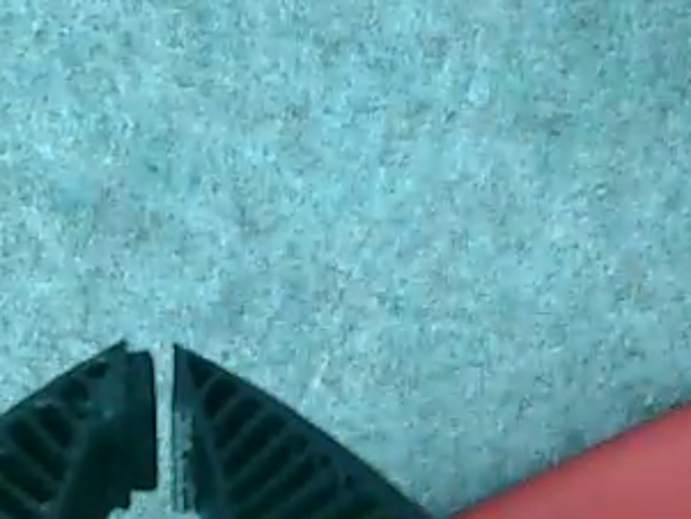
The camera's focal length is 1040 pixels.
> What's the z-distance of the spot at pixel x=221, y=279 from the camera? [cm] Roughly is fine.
25 cm or so.
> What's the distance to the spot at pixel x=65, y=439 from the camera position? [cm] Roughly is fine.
About 11 cm.
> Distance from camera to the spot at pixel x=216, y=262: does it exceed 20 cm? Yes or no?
yes
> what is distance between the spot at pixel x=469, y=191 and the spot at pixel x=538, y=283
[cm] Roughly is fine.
About 3 cm apart.
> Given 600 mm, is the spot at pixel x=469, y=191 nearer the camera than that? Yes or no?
yes
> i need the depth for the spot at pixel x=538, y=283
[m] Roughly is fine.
I'd say 0.27 m.
